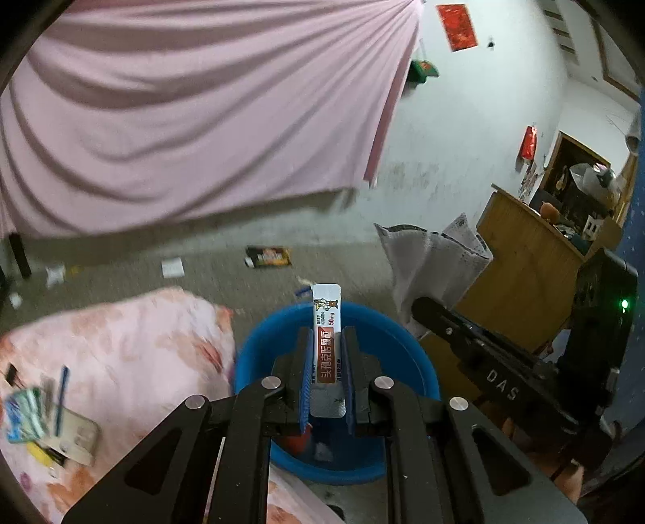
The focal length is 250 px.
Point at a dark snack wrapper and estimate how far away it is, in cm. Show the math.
Pixel: (268, 255)
Edges: (245, 257), (289, 257)
Size in the image = 289 - 245 = 44 px
Real size ≈ 21.5 cm
Depth = focal length × real size / size in the image = 250 × 21.5 / 44 = 122.2 cm
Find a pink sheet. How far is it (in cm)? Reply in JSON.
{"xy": [182, 120], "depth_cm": 62.5}
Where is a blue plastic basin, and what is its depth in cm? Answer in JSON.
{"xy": [258, 359], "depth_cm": 31.0}
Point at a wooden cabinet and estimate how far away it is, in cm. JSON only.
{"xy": [528, 273], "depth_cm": 47.3}
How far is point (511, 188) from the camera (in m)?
1.92
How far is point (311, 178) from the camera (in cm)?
99.4
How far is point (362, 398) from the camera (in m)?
0.07
